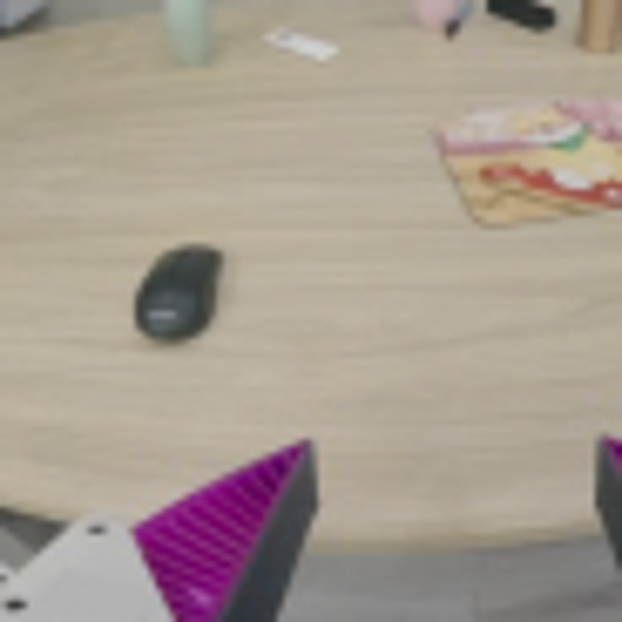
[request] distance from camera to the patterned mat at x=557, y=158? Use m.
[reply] Roughly 0.554 m from the viewpoint.
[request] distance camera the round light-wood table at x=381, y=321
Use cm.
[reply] Somewhere near 44.1 cm.
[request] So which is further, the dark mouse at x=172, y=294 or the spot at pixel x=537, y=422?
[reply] My answer is the dark mouse at x=172, y=294.
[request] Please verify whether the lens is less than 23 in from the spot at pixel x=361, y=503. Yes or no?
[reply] Yes
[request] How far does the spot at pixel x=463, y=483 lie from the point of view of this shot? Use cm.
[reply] Roughly 34.0 cm.
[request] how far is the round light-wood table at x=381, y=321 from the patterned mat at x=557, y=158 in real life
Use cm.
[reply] It's about 28.0 cm.
